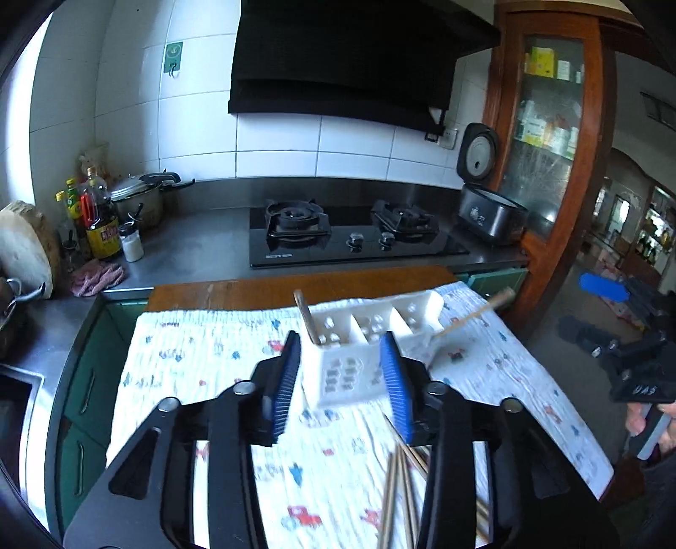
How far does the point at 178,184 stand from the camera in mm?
776

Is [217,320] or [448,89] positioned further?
[448,89]

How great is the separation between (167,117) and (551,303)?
195.0 centimetres

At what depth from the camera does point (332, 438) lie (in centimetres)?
29.4

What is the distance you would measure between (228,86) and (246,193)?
1.450ft

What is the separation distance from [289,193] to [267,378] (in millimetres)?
1004

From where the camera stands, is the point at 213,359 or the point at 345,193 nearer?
the point at 213,359

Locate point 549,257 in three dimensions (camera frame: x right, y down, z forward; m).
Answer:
(0.897, -0.065, 0.861)

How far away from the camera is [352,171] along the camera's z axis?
1.060 metres

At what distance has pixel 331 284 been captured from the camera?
59.5 centimetres

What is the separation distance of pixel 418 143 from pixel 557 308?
1.139 metres

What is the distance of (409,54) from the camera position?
72.5 centimetres

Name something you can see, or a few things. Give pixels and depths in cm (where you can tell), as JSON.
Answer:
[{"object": "pale wooden utensil", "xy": [478, 315]}, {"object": "table", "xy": [253, 291], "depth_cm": 53.8}, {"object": "white plastic caddy", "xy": [363, 351], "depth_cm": 27.2}]

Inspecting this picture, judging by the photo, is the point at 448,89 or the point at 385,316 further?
the point at 448,89

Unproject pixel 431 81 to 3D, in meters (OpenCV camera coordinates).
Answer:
(0.370, -0.787, 0.813)

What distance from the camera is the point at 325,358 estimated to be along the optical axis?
26.5cm

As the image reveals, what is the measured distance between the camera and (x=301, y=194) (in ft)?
3.354

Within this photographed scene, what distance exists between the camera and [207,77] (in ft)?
2.155
